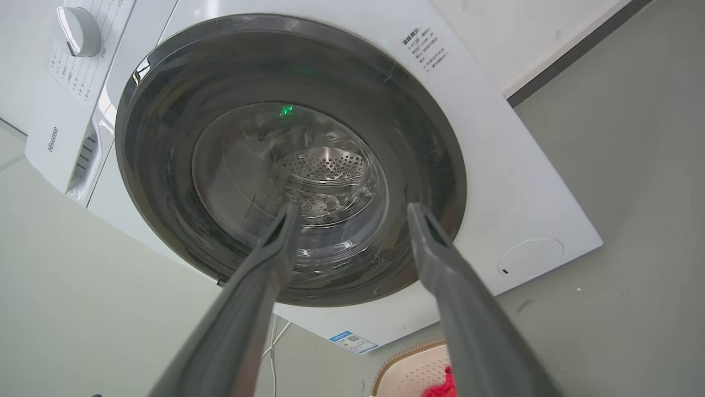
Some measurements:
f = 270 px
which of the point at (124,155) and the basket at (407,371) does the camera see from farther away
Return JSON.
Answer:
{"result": "basket at (407,371)"}
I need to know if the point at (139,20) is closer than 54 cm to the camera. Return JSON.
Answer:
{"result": true}
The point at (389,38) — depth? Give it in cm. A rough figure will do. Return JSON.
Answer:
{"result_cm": 30}
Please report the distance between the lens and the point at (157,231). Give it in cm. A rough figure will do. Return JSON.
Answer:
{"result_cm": 45}
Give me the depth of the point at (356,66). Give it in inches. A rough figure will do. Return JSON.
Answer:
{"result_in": 11}
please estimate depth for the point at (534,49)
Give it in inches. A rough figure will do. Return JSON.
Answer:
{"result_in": 33}
